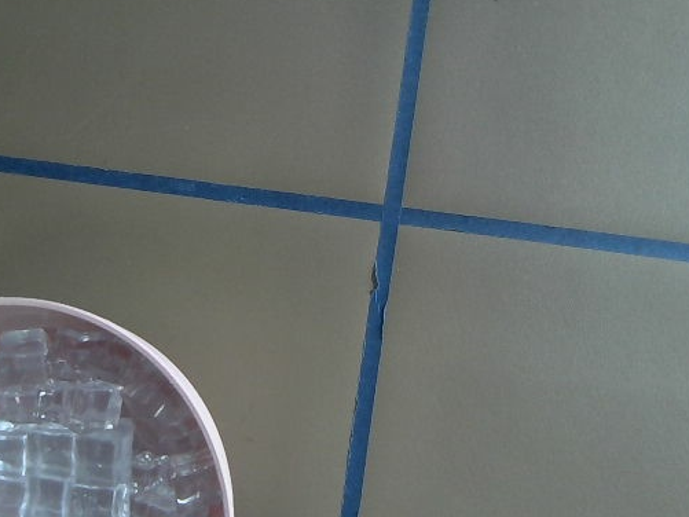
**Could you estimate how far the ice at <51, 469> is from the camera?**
Close to 30.8 centimeters.

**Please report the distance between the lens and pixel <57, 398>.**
I'd say 31.9 centimeters.

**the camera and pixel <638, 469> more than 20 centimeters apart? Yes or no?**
Yes

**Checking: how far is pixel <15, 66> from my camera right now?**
The depth is 38.0 centimeters.

